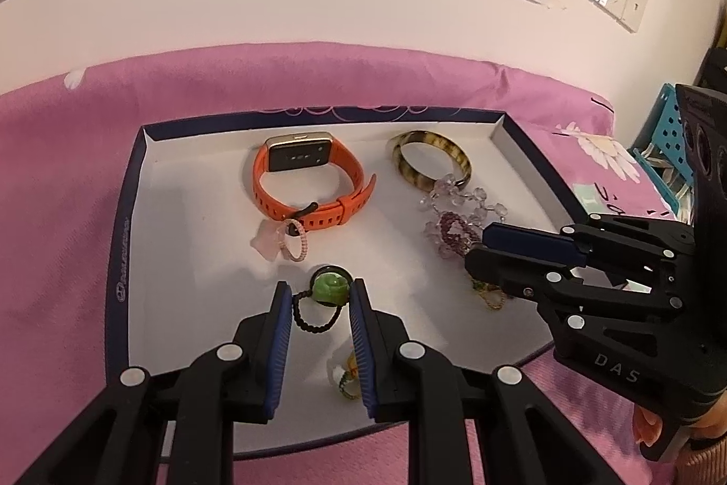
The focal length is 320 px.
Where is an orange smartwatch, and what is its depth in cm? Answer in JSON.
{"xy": [308, 149], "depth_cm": 19.8}
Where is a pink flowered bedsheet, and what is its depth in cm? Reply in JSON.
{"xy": [41, 251], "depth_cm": 14.7}
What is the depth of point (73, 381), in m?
0.106
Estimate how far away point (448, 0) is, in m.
0.249
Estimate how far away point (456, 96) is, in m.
0.307
